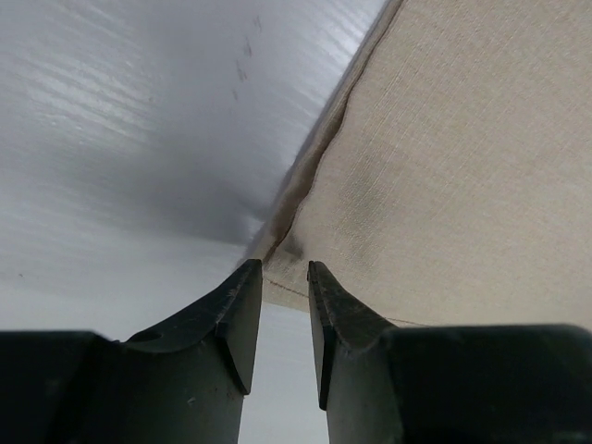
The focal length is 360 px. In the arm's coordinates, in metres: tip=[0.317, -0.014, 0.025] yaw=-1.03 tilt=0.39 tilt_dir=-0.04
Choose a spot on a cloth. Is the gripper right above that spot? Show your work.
Cloth: at (445, 175)
Spot straight below the gripper: (277, 244)
Offset right in the image ~ 0.077 m
Offset up in the image ~ 0.026 m
Image right, in the arm's axes = (cos(yaw), sin(yaw)) = (cos(-1.03), sin(-1.03)) = (0.515, -0.857)
Image up, in the arm's axes = (-sin(yaw), cos(yaw)) = (0.857, 0.515)
Move = offset right * image right + offset up * image up = 0.077 * (0.515, -0.857) + 0.026 * (0.857, 0.515) = (0.062, -0.053) m
Target = tip + move = (0.317, -0.014) + (0.062, -0.053) = (0.379, -0.067) m
Distance to move = sqrt(0.062**2 + (-0.053)**2) = 0.082 m
Lined up (within 0.02 m)? 0.082 >= 0.02, so no
